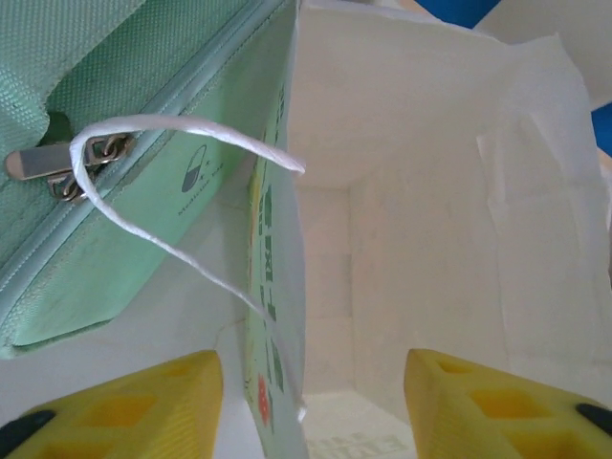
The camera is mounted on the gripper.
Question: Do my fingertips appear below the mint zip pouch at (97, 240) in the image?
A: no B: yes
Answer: B

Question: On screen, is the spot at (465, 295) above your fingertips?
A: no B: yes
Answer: B

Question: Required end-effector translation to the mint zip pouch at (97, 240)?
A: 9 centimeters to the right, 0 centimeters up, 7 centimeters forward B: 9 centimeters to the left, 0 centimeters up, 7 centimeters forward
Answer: B

